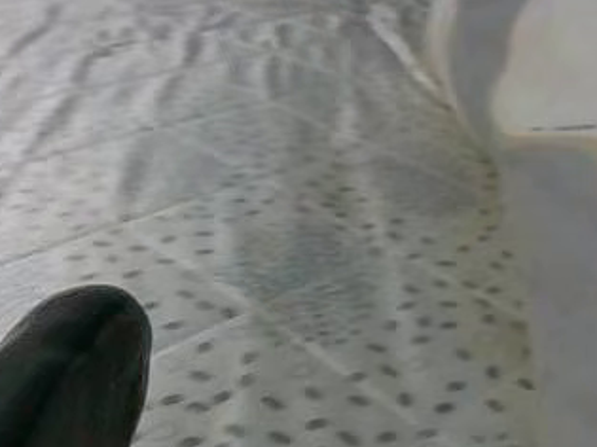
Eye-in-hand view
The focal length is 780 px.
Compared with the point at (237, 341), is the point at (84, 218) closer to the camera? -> No
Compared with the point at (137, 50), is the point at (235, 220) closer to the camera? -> Yes
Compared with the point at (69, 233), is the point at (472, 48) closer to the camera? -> No
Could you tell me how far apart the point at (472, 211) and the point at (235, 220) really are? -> 5.4 inches
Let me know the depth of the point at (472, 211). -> 17.5 inches
